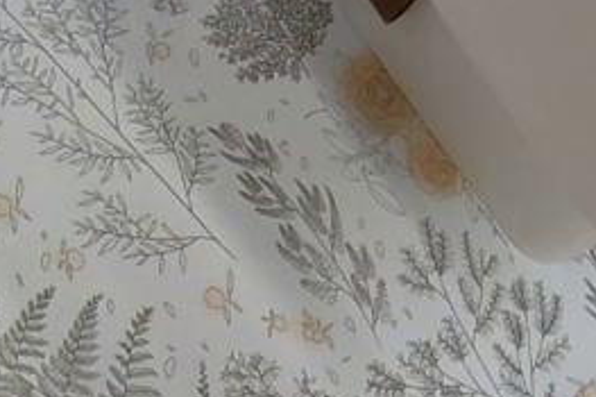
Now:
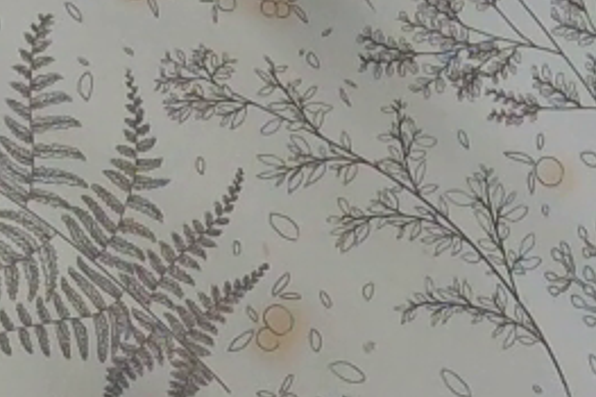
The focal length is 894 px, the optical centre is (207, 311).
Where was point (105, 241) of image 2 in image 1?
out of view
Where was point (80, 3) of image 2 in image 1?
[175, 303]
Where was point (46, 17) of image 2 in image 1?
[148, 309]
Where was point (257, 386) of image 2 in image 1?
out of view
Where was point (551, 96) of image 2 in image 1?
out of view
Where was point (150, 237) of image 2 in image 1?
out of view
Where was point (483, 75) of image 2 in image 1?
out of view
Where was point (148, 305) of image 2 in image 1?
out of view
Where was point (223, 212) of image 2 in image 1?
out of view
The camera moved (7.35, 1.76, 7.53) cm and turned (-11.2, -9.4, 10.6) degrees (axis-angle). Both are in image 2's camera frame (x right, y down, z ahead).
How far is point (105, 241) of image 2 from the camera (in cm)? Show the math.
Same point in image 1: out of view, so can't triangulate
Estimated depth ~ 25.1 cm
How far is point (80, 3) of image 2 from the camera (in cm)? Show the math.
Same point in image 1: (175, 303)
Lens distortion: small
With the camera's turn undone = (175, 303) rotated by (11.2, 9.4, -10.6) degrees = (305, 118)
Disparity in x = 305 - 80 = 225 px
Pixels from centre = 305 - 207 = 98 px
Depth = (focal length * move right - pixels from centre * move ahead) / disparity = (894 * 7.35 - 98 * 7.53) / 225 = (6570.9 - 737.94) / 225 = 5832.96 / 225 = 25.9 cm
